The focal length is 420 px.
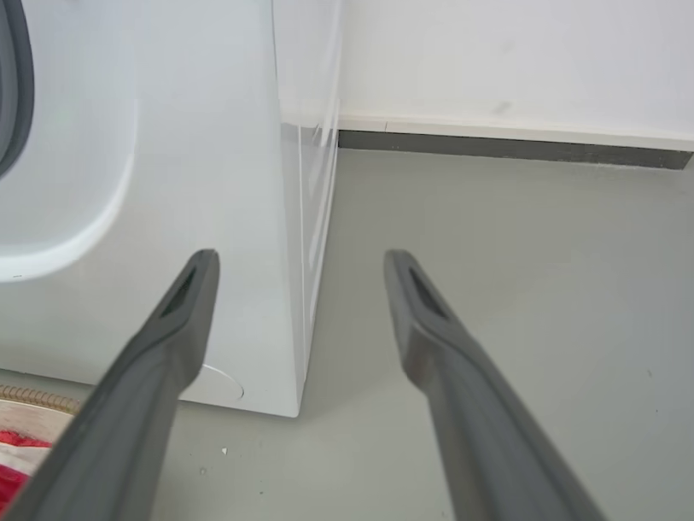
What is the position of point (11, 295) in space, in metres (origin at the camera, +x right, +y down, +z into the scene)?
(-0.301, 0.033, 0.340)

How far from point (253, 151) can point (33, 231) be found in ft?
0.728

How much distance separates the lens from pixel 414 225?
751 millimetres

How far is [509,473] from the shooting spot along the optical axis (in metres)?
0.064

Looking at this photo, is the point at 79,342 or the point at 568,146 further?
the point at 568,146

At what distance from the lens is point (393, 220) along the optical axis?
2.475 ft

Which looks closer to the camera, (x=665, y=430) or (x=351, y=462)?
(x=351, y=462)

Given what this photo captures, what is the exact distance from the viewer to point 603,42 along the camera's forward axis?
0.716 metres

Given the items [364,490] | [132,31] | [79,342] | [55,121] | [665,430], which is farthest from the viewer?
[665,430]

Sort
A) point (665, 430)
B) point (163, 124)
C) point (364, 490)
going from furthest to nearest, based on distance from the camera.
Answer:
point (665, 430) → point (364, 490) → point (163, 124)

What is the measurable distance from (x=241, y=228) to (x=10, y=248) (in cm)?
22.6

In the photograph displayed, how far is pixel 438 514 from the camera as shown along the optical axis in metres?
0.459

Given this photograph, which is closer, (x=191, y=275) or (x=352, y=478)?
(x=191, y=275)

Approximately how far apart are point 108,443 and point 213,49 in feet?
0.548

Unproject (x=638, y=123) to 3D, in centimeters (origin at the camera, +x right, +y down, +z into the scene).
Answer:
(53.7, -25.5, 81.5)

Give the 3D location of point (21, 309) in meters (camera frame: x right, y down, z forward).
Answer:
(-0.303, 0.047, 0.356)

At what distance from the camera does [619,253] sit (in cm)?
72.7

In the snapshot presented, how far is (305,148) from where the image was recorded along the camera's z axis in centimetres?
29.4

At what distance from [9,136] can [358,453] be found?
0.453 metres

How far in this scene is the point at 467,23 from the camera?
2.332 ft

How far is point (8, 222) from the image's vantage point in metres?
0.299

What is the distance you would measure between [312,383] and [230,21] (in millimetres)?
456

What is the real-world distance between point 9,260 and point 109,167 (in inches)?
6.63
